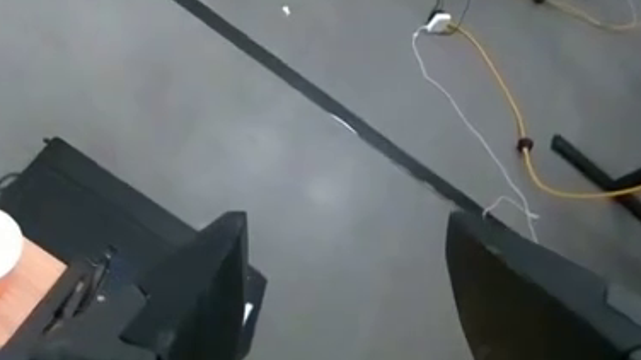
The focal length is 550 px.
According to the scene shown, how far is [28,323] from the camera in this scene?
1.115 ft

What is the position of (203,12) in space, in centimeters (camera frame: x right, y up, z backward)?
(-42.3, 60.4, -196.2)

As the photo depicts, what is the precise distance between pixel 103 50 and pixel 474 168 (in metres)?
1.483

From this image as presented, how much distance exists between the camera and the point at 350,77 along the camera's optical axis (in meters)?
2.177

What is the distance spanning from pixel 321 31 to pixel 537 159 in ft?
3.701

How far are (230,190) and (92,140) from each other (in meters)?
0.428

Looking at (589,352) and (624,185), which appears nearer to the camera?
(589,352)

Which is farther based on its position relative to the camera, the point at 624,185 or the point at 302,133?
the point at 624,185

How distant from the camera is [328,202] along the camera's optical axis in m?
1.862

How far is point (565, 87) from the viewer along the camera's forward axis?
2.905 m

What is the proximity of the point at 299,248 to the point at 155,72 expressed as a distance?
28.48 inches

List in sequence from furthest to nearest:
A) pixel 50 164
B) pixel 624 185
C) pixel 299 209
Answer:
pixel 624 185 → pixel 299 209 → pixel 50 164

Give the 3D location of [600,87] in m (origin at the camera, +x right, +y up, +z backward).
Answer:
(1.530, 0.507, -3.087)

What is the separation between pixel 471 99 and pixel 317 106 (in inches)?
32.29

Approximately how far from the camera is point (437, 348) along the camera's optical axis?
1.826m

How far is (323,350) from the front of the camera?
1621mm

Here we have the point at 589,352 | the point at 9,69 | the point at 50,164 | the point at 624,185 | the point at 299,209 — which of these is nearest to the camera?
the point at 589,352

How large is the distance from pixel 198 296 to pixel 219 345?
0.017 m

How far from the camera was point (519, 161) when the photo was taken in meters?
2.452

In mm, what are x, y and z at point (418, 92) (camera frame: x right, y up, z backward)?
(406, 365, -2329)

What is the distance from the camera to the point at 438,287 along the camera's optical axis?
1942mm

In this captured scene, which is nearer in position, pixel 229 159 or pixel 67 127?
pixel 67 127

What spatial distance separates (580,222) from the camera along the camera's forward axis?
8.112ft
